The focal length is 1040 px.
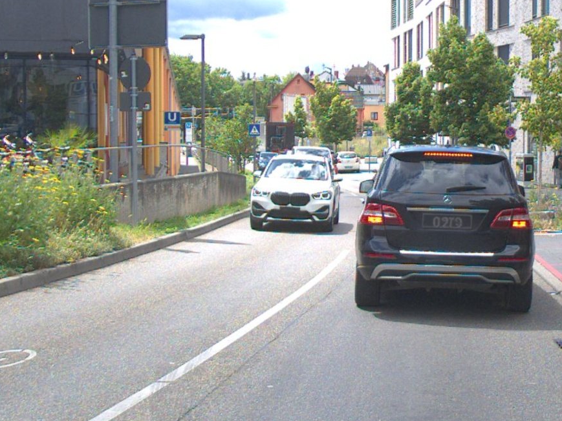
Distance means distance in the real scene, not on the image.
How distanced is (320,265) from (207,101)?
45.5 feet

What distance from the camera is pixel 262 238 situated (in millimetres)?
20544

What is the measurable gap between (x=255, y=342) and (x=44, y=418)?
107 inches

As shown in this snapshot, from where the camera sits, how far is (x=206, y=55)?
28.8 metres

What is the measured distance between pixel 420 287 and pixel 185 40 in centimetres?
1932

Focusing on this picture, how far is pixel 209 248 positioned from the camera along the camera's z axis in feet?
60.8

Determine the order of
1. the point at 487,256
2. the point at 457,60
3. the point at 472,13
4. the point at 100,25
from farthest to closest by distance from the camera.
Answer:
the point at 472,13
the point at 457,60
the point at 100,25
the point at 487,256

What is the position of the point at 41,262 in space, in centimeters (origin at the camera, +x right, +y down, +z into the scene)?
(-289, 60, 1327)

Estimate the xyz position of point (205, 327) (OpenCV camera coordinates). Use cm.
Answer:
(-69, 105, 1000)

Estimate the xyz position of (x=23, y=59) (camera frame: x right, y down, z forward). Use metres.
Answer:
(-6.35, -3.61, 26.89)

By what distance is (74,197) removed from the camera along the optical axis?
52.7 ft

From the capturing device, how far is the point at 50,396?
23.8 ft

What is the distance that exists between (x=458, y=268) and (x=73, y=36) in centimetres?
1476

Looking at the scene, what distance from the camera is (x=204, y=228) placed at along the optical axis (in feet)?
69.1

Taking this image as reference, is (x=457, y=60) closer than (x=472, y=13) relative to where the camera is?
Yes

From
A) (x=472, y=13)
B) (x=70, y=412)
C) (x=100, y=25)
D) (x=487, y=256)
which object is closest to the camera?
(x=70, y=412)

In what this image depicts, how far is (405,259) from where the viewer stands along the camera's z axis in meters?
10.2

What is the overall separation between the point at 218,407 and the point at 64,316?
4.01 m

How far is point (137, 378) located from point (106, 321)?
104 inches

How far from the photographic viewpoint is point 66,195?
52.7ft

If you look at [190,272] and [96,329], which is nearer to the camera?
[96,329]

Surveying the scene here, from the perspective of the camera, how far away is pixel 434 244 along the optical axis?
1026 cm

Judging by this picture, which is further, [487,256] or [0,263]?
[0,263]
